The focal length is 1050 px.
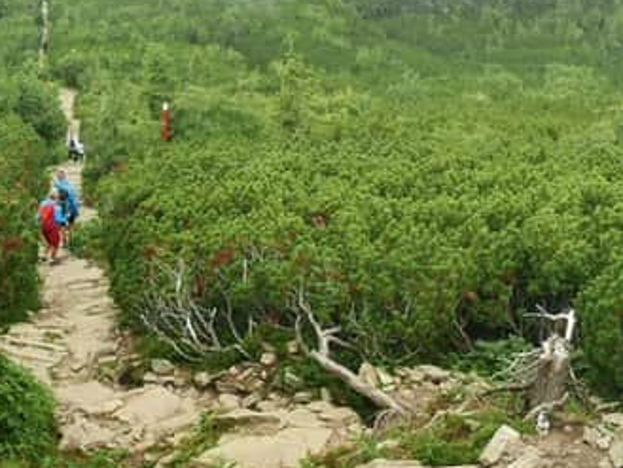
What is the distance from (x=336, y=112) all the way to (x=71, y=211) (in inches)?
346

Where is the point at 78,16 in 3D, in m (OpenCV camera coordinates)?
(-15.56, -14.48, 70.99)

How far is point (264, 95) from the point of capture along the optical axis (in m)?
34.4

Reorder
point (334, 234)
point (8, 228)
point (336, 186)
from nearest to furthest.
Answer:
point (8, 228)
point (334, 234)
point (336, 186)

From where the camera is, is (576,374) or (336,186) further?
(336,186)

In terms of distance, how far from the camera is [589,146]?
21.5 m

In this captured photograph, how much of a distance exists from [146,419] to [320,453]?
10.2 ft

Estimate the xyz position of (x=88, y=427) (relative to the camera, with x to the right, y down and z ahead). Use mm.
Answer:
(-2465, 2130, 11480)

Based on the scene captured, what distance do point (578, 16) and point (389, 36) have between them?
15.6 metres

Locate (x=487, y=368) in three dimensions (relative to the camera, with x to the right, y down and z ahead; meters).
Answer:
(2.17, 1.67, 12.98)

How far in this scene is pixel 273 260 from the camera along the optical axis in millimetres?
14730

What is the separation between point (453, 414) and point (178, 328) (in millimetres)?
5800

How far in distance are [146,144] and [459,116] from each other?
8.21 m

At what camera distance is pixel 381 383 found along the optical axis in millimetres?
12357

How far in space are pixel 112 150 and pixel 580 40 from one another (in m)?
50.9

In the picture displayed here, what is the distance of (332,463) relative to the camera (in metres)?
9.10

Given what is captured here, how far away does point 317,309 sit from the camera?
13.9m

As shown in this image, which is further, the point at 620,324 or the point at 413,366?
the point at 413,366

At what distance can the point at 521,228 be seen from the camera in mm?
14337

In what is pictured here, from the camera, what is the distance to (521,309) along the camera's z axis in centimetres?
1371

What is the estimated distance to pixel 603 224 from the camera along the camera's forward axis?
14105mm

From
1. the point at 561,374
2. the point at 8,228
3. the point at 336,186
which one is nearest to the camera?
the point at 561,374

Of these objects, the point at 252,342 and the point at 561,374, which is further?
the point at 252,342
